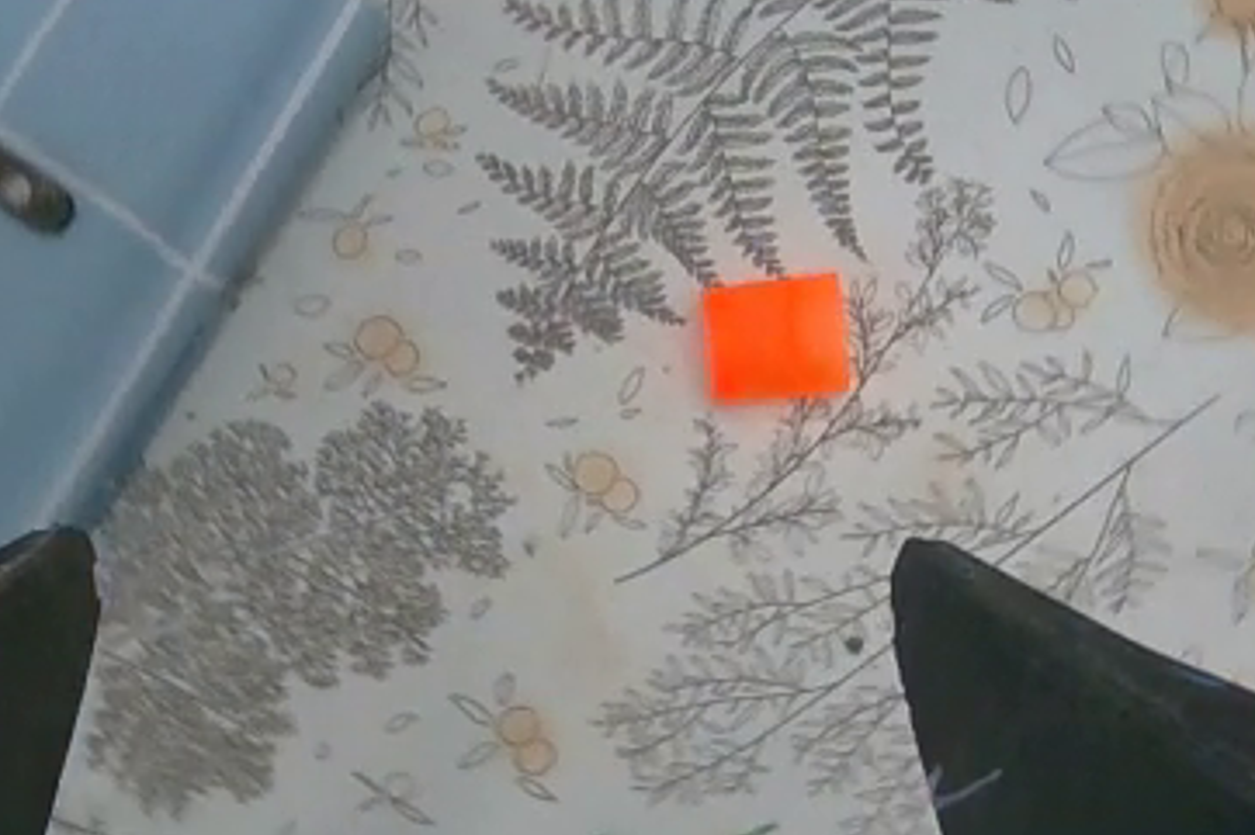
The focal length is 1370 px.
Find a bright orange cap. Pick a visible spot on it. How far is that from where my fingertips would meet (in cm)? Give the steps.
Where the fingertips would meet: at (490, 568), depth ≈ 14.9 cm
Bright orange cap: at (774, 330), depth ≈ 29.7 cm
Ahead = object depth - fingertip depth = 29.7 - 14.9 = 14.8 cm
Right of the fingertips ≈ 6.1 cm
Down from the fingertips ≈ -3.4 cm
Straight-line distance = √(ahead² + right² + down²) = √(14.8² + 6.1² + (-3.4)²) = 16.4 cm
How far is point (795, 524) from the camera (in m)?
0.308
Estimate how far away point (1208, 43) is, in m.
0.301
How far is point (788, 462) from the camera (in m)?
0.309
